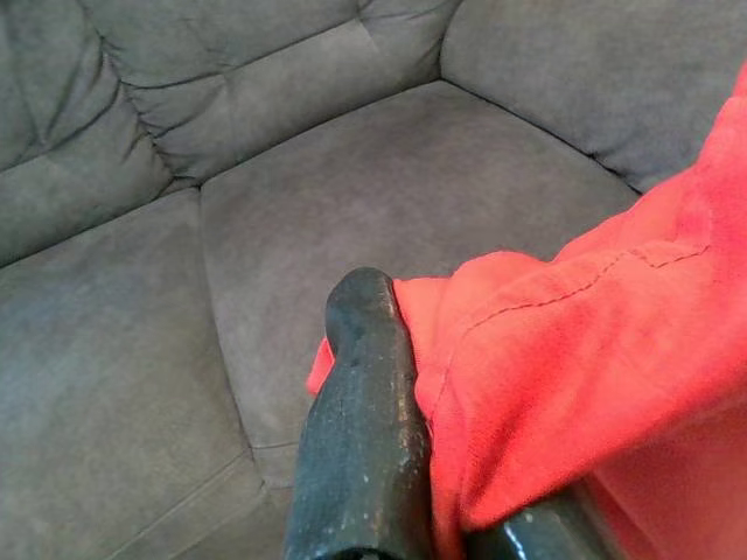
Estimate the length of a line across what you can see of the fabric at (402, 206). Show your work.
Physical size ~ 46.1 cm
Endpoints: (224, 354), (512, 116)
Apparent size = sqrt((512 - 224)**2 + (354 - 116)**2) = 374 px
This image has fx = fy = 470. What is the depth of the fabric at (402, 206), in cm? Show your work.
Depth = focal length * physical size / apparent size = 470 * 46.1 / 374 = 57.9 cm
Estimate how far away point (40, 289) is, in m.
0.62
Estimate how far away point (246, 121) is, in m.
0.73
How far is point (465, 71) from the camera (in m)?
0.71
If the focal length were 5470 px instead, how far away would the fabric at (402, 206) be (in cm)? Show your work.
Depth = focal length * physical size / apparent size = 5470 * 46.1 / 374 = 674.2 cm
